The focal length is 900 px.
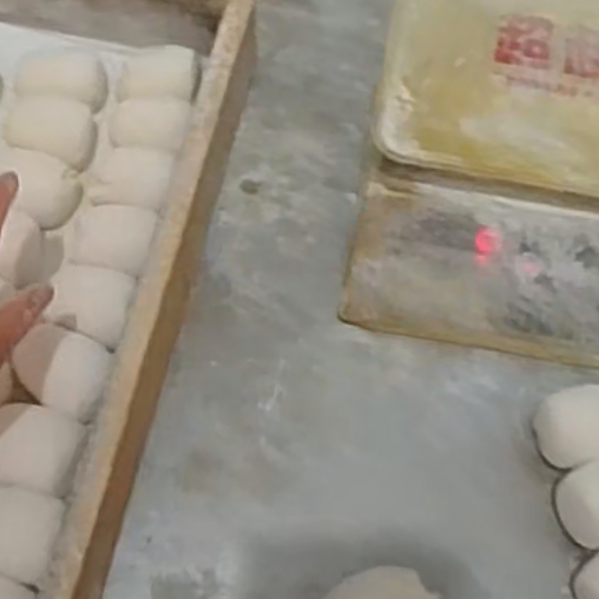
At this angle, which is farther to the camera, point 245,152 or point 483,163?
point 245,152

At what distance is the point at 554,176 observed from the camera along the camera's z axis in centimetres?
56.9

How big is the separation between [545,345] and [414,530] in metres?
0.155

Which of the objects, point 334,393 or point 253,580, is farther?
point 334,393

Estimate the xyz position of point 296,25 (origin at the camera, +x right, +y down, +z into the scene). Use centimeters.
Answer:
(-0.2, -23.1, 76.1)

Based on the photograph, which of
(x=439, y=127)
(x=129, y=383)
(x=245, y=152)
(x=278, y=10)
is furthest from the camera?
(x=278, y=10)

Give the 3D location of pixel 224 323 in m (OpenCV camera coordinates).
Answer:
(-0.051, 0.016, 0.619)

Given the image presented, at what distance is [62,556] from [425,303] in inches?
11.15

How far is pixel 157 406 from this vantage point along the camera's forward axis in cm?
58.6

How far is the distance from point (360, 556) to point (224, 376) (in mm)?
146

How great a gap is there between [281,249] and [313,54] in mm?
188

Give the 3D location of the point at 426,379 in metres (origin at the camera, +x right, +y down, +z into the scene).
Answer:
(0.087, 0.055, 0.611)

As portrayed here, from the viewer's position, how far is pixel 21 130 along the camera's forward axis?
0.638 meters

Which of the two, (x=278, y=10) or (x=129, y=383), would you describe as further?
(x=278, y=10)

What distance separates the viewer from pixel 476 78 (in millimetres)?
613

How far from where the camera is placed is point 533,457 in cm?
58.7

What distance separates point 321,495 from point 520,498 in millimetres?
128

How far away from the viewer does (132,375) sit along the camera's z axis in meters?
0.525

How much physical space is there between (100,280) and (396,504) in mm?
239

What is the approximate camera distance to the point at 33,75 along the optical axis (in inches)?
26.73

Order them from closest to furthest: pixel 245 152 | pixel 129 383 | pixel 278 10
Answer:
pixel 129 383, pixel 245 152, pixel 278 10

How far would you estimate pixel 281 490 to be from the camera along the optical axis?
1.869 feet

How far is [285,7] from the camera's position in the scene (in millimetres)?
775
